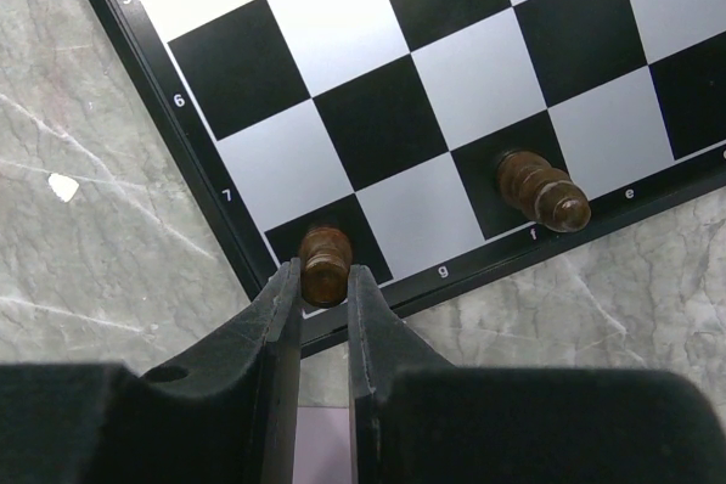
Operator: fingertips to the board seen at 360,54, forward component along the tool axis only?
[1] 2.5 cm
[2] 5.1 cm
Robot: 2
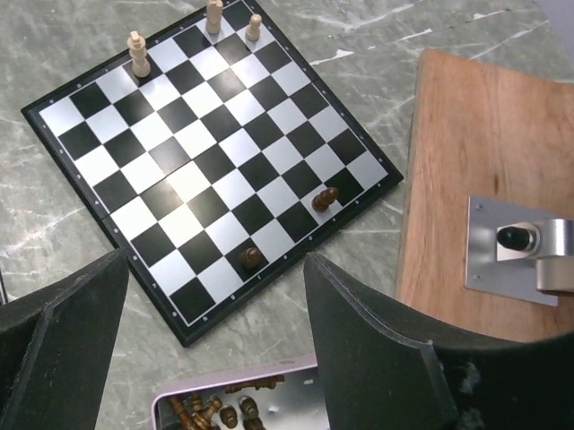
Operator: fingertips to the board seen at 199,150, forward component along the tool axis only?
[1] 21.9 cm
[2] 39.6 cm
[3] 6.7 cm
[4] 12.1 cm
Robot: 1
